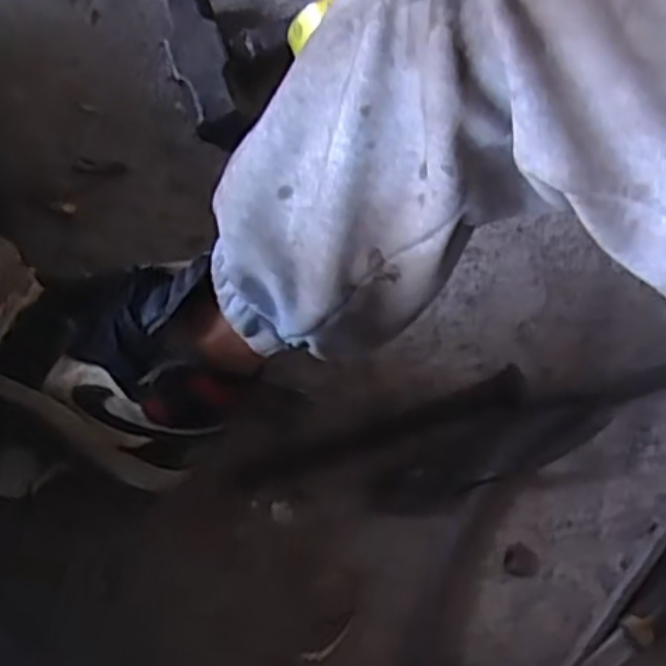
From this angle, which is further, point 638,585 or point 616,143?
point 638,585

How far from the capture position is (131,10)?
77.2cm

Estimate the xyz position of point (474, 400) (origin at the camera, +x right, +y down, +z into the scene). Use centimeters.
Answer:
(11.5, 5.2, 68.7)

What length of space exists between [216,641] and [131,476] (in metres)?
0.14

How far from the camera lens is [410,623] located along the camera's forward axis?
0.67m

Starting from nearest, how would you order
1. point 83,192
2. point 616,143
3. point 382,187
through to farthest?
point 616,143
point 382,187
point 83,192

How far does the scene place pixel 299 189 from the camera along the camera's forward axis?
18.97 inches

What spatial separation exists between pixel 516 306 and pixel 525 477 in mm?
140

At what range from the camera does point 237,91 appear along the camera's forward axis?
706 mm

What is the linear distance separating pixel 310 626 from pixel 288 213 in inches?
13.32

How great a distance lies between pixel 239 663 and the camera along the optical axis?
0.67m

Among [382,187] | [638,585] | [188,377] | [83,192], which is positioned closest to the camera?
[382,187]

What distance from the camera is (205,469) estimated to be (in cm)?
68.1

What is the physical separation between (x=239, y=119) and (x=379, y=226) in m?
0.29

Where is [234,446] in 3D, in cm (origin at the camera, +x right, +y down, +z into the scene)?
(-7.6, 8.5, 68.3)

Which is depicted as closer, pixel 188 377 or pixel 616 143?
pixel 616 143

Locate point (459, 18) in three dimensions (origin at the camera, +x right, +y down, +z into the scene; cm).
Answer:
(5.9, -14.6, 37.1)

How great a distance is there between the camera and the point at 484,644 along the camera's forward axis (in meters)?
0.67

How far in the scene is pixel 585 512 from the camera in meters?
0.68

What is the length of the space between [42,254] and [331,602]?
1.214 feet

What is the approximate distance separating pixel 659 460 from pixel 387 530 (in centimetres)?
22.5

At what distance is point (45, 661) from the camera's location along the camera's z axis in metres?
0.69
